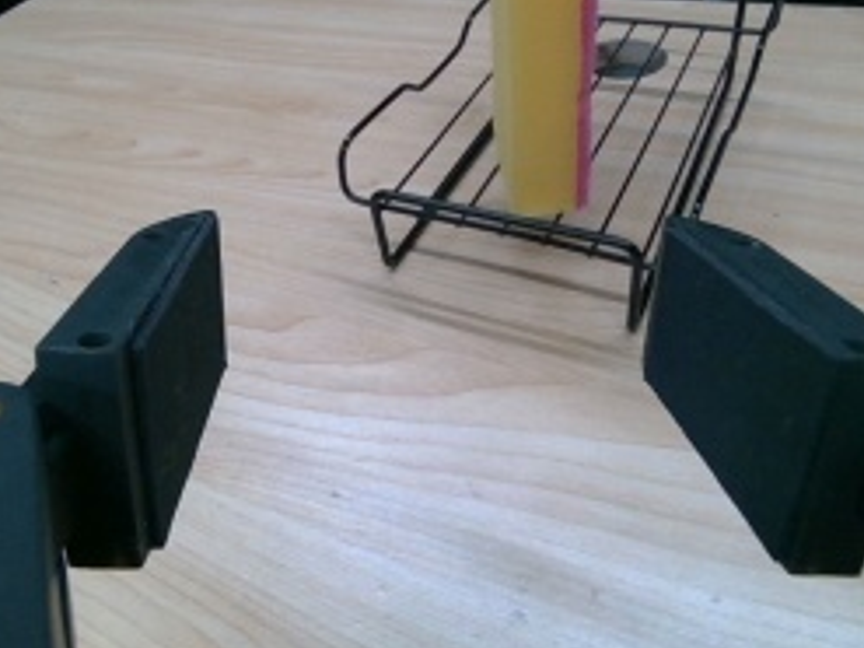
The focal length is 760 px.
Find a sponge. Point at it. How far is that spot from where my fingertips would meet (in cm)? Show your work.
Where the fingertips would meet: pixel (433, 285), depth ≈ 11.2 cm
Sponge: pixel (540, 40), depth ≈ 24.9 cm
Forward = object depth − fingertip depth = 24.9 − 11.2 = 13.7 cm
Right of the fingertips ≈ 4.6 cm
Down from the fingertips ≈ -7.2 cm
Straight-line distance = √(forward² + right² + down²) = √(13.7² + 4.6² + (-7.2)²) = 16.1 cm
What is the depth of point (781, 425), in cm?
7.5
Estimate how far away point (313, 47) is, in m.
0.529
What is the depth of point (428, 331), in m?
0.307
